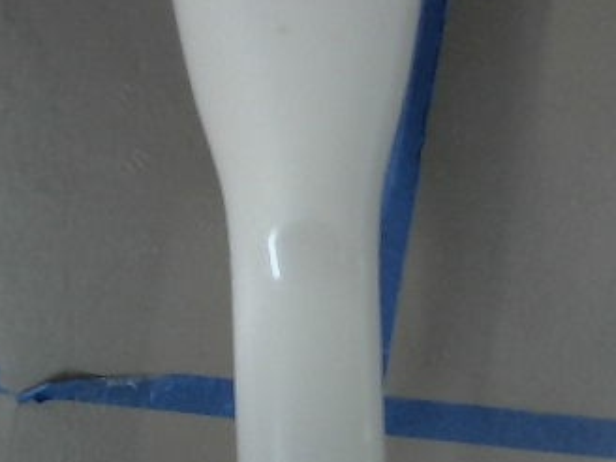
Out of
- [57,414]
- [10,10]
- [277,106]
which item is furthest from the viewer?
[57,414]

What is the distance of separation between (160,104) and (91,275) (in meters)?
0.04

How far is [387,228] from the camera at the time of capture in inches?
7.46

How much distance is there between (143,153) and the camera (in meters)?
0.18

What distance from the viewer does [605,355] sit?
19.9cm

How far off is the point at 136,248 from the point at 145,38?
0.144 ft

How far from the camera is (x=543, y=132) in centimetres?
18.7

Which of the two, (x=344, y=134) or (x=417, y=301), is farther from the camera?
(x=417, y=301)

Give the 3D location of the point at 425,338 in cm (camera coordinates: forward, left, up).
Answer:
(19.6, -2.6, -2.4)

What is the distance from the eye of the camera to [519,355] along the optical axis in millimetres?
198

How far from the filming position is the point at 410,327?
195 mm

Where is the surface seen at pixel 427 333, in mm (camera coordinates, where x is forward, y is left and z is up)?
(196, -27, -23)

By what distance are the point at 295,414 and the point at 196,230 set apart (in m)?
0.07

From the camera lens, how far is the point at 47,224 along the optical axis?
0.19 meters

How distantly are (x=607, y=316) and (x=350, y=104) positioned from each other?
9.7 cm

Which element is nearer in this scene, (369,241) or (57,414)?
(369,241)

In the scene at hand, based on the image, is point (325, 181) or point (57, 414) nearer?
point (325, 181)

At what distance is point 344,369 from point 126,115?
8.1 cm

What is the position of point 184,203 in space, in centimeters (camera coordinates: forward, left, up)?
(18.7, 2.6, 0.6)

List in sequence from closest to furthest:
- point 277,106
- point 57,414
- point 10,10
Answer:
1. point 277,106
2. point 10,10
3. point 57,414

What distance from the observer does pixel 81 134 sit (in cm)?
18.2

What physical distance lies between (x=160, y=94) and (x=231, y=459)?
0.279ft

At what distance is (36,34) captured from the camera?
17.7cm
